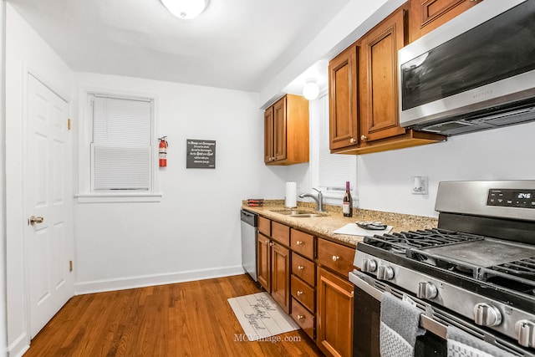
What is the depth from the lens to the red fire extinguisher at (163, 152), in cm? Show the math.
Opposite edges: (163, 136), (163, 168)
True size across the line of sight: about 37.7 cm
Size in pixels = 168 - 136 = 32 px
Focal length: about 270 px
Depth = focal length * true size / size in pixels = 270 * 37.7 / 32 = 318.1 cm
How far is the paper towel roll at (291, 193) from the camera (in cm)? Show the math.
Opposite edges: (291, 181), (291, 208)
True size across the line of sight: about 32.5 cm
Size in pixels = 208 - 181 = 27 px
Depth = focal length * true size / size in pixels = 270 * 32.5 / 27 = 325.0 cm
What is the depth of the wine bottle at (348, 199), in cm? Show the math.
Opposite edges: (347, 181), (347, 217)
True size across the line of sight: about 31.5 cm
Size in pixels = 217 - 181 = 36 px
Depth = focal length * true size / size in pixels = 270 * 31.5 / 36 = 236.2 cm
